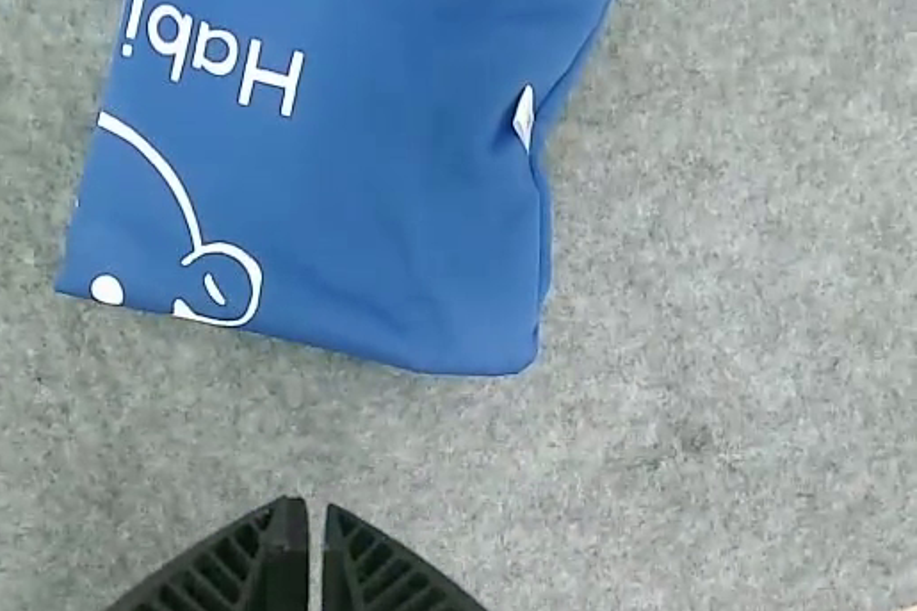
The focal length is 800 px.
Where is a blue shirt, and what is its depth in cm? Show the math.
Position in the image: (348, 162)
Edge pixels: (108, 78), (545, 174)
Size in pixels = sqrt((545 - 108)**2 + (174 - 78)**2) = 447 px
Physical size ~ 13.8 cm
Distance from the camera = focal length * physical size / size in pixels = 800 * 13.8 / 447 = 24.7 cm
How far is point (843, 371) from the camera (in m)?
0.32
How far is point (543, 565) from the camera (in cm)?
30.2
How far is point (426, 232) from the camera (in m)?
0.25
